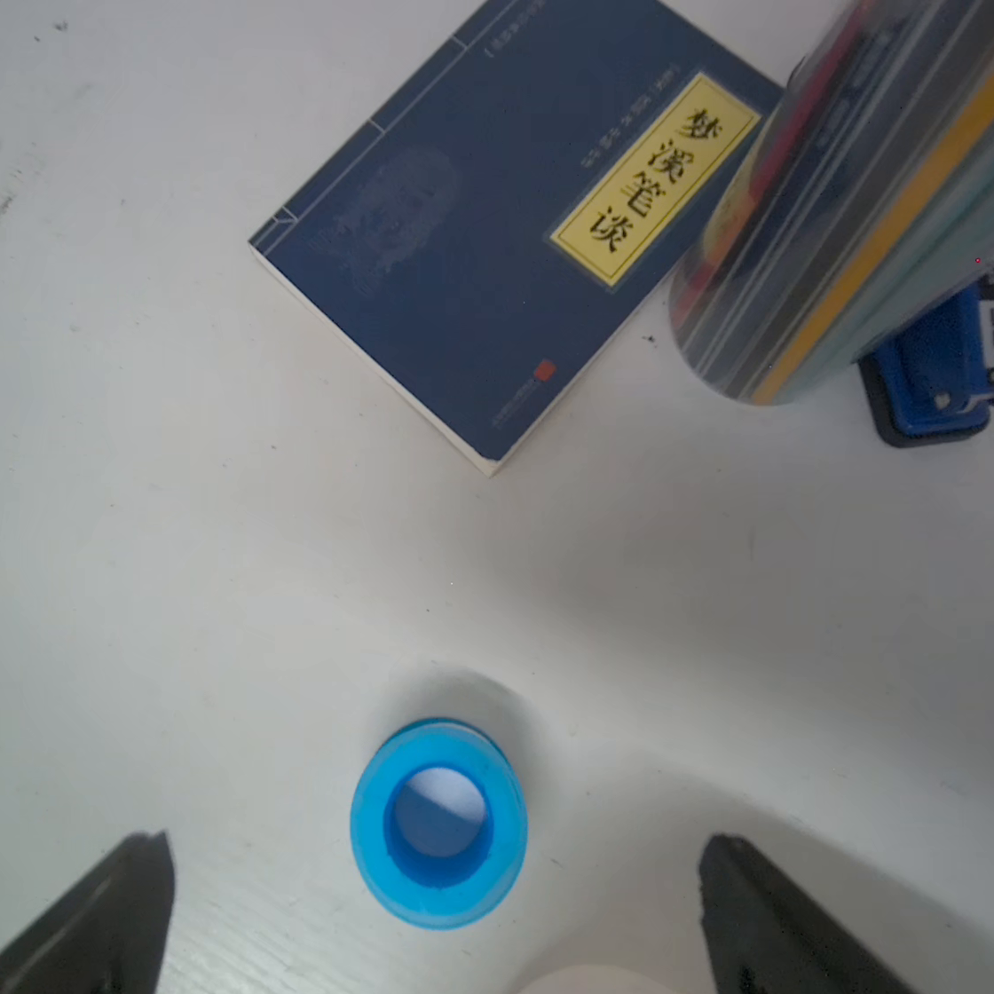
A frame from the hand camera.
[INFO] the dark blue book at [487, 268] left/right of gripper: right
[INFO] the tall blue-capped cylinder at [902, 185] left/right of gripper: right
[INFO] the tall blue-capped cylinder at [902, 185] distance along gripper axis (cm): 8.5
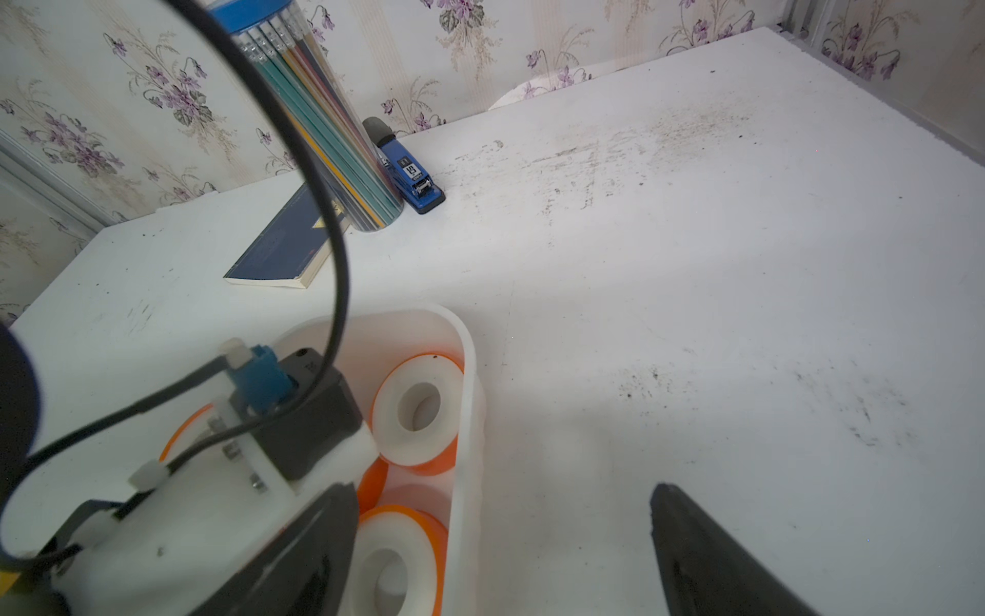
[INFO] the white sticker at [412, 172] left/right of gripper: left
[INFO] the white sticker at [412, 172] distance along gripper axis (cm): 33.9
